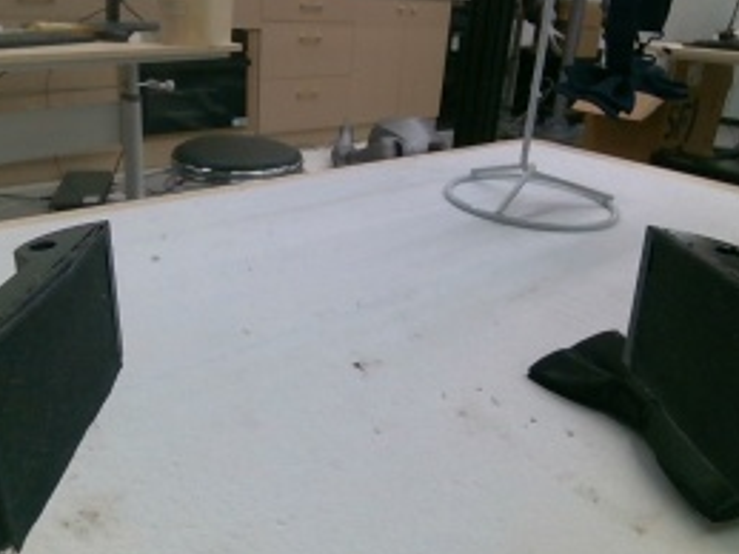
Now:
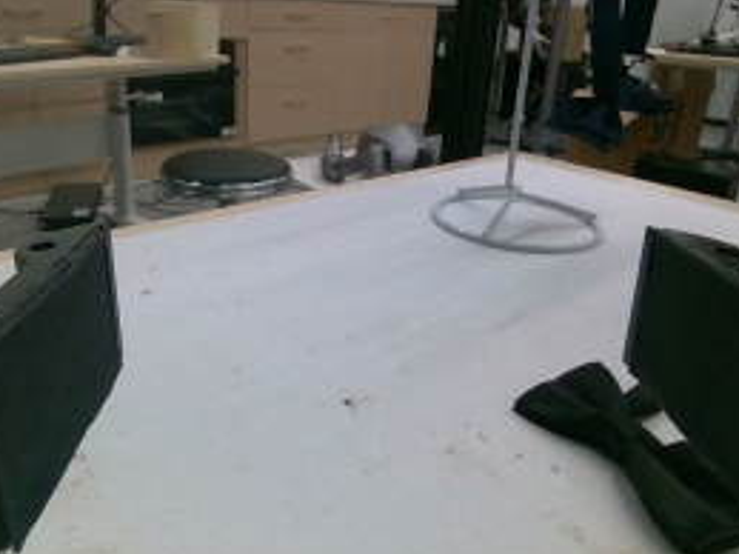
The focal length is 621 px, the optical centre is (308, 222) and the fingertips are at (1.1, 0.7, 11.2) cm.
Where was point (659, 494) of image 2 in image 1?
[678, 458]
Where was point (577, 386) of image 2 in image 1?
[593, 354]
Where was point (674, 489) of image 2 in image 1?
[693, 453]
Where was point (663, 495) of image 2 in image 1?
[681, 458]
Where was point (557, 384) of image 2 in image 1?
[573, 351]
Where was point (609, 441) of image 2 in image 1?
[625, 406]
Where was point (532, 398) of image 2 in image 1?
[546, 364]
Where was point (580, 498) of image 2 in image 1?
[596, 461]
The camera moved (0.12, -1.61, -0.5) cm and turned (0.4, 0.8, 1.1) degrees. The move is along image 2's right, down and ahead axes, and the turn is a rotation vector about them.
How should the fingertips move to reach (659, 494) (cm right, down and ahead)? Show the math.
In image 1: (678, 458)
Lens distortion: small
With the camera's turn undone = (678, 458) rotated by (-0.4, -0.8, -1.1) degrees = (672, 454)
Shift in y = 454 − 494 = -40 px
Pixels from centre = 454 − 222 = 232 px
Depth = (focal length × move down − pixels from centre × move ahead) / shift = (621 × (-1.61) − 232 × (-0.5)) / (-40) = (-999.81 − (-116)) / (-40) = -883.81 / (-40) = 22.1 cm
Right of the camera ≈ 12.7 cm
Down from the camera ≈ 9.8 cm
From the fingertips = (right, down, depth) − fingertips = (12.7, 9.8, 22.1) − (1.1, 0.7, 11.2) = (11.6, 9.1, 10.9) cm
Between the fingers? no
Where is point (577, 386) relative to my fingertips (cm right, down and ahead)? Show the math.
In image 1: (593, 354)
Lens distortion: small
With the camera's turn undone = (593, 354) rotated by (-0.4, -0.8, -1.1) degrees = (585, 352)
Shift in y = 352 − 386 = -34 px
Pixels from centre = 352 − 222 = 130 px
Depth = (focal length × move down − pixels from centre × move ahead) / shift = (621 × (-1.61) − 130 × (-0.5)) / (-34) = (-999.81 − (-65)) / (-34) = -934.81 / (-34) = 27.5 cm
Right of the camera = (x − centre x) × depth / focal length = (577 − 308) × 27.5 / 621 = 11.9 cm
Down from the camera = (y − centre y) × depth / focal length = (386 − 222) × 27.5 / 621 = 7.3 cm
From the fingertips = (right, down, depth) − fingertips = (11.9, 7.3, 27.5) − (1.1, 0.7, 11.2) = (10.8, 6.6, 16.3) cm
Between the fingers? no
